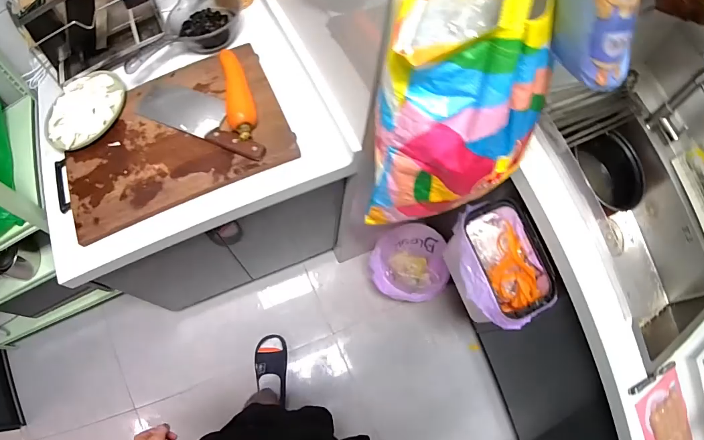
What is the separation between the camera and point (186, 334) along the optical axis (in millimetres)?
1411

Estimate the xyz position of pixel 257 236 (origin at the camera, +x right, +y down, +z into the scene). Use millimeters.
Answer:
(-343, 59, 1474)

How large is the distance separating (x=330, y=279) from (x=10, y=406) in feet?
4.838

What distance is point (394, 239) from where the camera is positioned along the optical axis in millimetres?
1380

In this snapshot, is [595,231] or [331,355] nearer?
[595,231]

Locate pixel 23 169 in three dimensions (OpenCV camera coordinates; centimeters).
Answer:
(-74.4, -13.6, 72.5)

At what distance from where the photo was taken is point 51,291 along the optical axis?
3.944 feet

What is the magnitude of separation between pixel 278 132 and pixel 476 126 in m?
0.388

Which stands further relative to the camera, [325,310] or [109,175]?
[325,310]

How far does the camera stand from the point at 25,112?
773mm

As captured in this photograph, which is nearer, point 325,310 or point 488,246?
point 488,246

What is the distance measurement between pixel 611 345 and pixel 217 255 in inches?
44.54

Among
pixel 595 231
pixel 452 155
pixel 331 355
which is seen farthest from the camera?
pixel 331 355

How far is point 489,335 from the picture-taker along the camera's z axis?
1.349 metres

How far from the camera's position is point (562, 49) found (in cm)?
41.5

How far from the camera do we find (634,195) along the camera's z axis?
0.927m

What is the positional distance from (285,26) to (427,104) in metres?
0.525

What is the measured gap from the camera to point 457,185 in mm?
562

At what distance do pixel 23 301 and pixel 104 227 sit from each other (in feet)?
3.236

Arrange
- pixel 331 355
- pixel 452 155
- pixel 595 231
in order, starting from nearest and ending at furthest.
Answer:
pixel 452 155
pixel 595 231
pixel 331 355

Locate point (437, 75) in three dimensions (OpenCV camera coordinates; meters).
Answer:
(0.095, -0.157, 0.425)

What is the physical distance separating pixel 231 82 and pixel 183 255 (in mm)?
718

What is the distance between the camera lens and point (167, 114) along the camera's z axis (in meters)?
1.115
